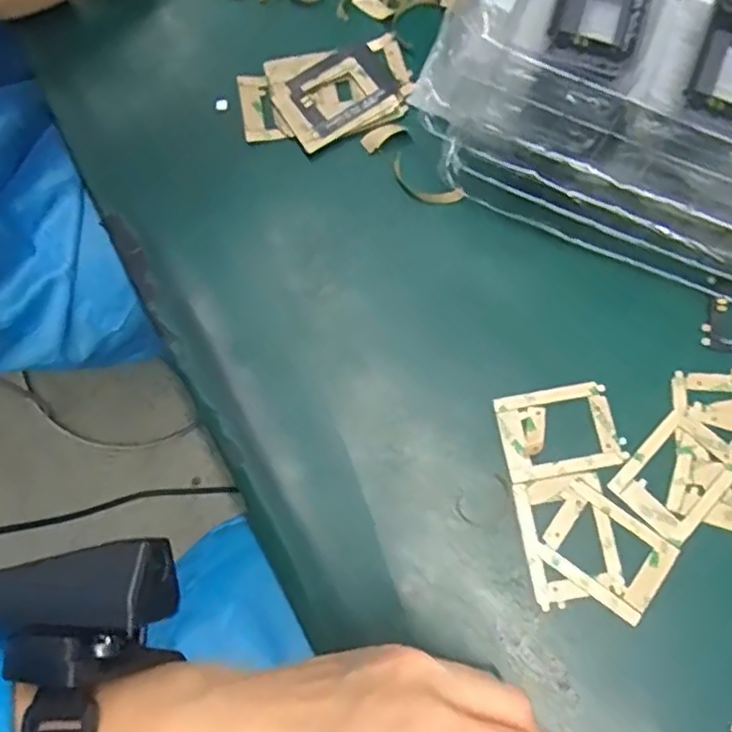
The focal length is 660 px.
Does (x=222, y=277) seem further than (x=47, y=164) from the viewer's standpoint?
No

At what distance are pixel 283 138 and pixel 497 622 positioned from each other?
0.859 feet

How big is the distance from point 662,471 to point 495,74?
190 mm

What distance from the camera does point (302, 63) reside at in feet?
1.19

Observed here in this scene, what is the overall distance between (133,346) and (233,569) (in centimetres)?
26.2

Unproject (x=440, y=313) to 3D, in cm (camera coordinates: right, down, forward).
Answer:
(3.6, -2.6, 32.3)

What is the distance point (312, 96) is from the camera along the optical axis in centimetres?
35.6

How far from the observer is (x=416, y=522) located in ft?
0.99

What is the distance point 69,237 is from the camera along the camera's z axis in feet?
1.72

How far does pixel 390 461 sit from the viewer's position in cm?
30.9

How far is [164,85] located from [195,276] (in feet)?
0.41

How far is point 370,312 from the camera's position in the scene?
0.33 metres

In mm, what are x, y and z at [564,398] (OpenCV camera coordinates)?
(94, 15, 313)

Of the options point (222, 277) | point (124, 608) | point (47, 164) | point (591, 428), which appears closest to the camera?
point (124, 608)

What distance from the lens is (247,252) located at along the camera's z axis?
34.4 centimetres

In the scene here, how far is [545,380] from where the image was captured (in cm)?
31.6

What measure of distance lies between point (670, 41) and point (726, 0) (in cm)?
3.7

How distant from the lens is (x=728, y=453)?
0.996 ft

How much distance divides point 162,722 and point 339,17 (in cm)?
35.5

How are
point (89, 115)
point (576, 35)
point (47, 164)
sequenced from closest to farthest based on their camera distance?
point (576, 35) → point (89, 115) → point (47, 164)

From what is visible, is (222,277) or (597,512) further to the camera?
(222,277)

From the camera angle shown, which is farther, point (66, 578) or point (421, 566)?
point (421, 566)

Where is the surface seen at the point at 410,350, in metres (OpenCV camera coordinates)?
(0.021, -0.007, 0.320)
